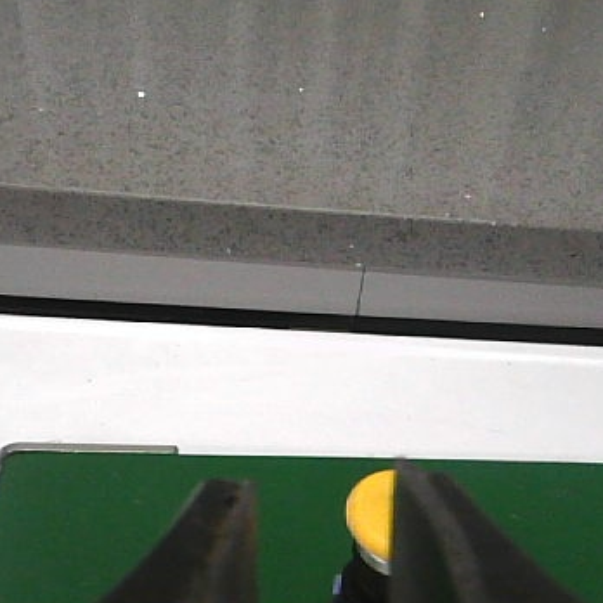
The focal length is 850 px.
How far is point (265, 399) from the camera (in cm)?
52.4
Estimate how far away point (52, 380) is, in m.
0.522
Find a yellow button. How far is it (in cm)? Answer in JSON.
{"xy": [371, 501], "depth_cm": 28.2}
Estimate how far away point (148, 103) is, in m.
0.632
